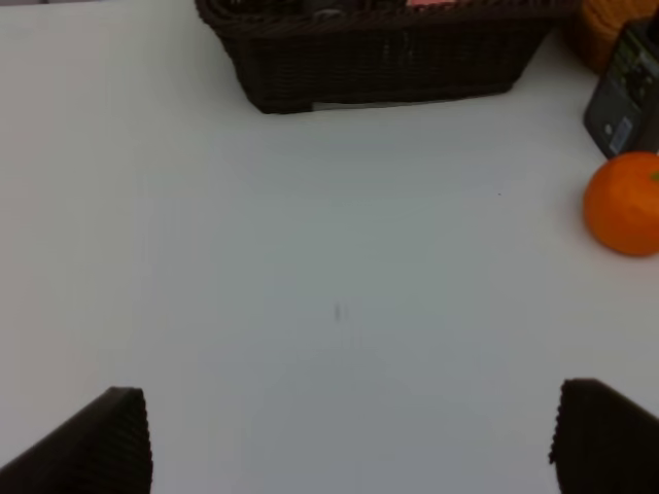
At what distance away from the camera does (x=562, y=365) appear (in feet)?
1.36

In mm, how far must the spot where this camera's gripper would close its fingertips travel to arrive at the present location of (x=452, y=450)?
277

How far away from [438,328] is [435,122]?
203 millimetres

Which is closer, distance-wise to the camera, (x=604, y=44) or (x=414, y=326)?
(x=414, y=326)

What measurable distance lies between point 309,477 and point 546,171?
0.31 metres

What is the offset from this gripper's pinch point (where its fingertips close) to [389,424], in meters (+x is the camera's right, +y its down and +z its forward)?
(0.030, 0.076, 0.261)

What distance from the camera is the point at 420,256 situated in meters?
0.46

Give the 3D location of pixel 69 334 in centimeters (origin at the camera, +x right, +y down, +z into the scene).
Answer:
(-17.3, 5.5, 41.0)

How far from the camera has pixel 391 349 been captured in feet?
1.36

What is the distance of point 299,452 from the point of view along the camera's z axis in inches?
14.67

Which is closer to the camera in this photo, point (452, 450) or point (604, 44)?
point (452, 450)

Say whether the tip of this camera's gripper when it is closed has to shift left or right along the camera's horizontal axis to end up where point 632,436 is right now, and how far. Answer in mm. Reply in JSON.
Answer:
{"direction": "right", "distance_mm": 42}

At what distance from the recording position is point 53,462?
0.295 feet

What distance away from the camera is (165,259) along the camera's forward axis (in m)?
0.45

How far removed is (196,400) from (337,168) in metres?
0.22

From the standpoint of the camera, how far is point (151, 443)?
37.2cm

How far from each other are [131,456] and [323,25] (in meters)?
0.40

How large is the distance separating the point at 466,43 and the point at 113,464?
0.47m

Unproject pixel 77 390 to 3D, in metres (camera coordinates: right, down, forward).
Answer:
(-0.159, 0.086, 0.389)

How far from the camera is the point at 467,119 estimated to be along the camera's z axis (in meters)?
0.55

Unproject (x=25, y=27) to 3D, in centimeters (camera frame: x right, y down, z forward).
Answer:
(-28.9, -20.9, 58.7)

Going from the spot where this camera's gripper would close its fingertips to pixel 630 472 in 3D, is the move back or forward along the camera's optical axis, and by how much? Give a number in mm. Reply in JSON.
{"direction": "back", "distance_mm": 28}

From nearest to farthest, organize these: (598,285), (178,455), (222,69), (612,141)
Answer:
(178,455)
(598,285)
(612,141)
(222,69)

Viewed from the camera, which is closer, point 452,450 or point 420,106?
point 452,450

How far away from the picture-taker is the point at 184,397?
389mm

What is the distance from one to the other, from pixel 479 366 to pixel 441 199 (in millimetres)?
143

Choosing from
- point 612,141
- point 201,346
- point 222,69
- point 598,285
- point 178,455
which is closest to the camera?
point 178,455
